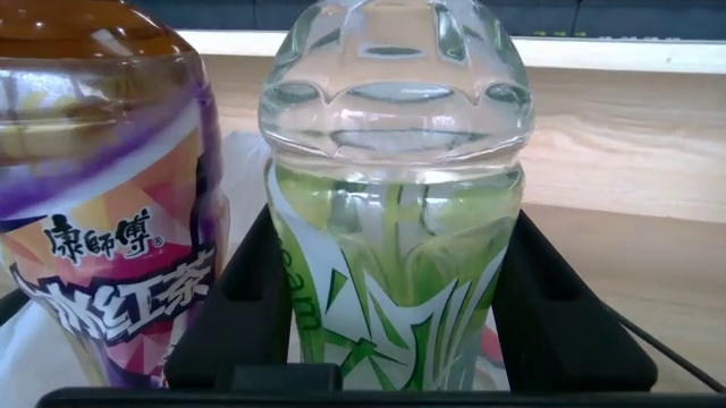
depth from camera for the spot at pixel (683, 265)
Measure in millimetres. I'd estimate 353mm.
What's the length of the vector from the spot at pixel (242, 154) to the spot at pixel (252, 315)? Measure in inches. It comes to 8.0in.
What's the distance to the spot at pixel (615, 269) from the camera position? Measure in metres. About 0.348m.
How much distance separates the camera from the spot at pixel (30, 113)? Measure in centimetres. It's about 8.5cm away.
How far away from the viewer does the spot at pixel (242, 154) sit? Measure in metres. It's roughly 0.262m from the lens.
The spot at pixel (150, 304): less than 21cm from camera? yes
